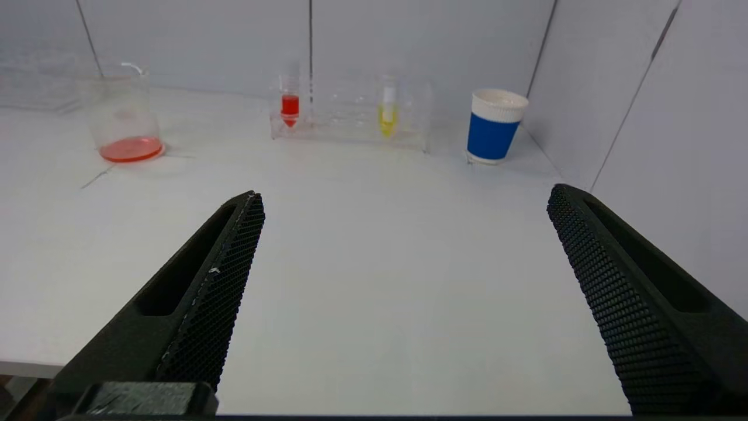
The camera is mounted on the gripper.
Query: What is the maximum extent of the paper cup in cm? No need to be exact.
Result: About 11 cm
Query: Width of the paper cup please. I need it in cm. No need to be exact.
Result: About 6 cm
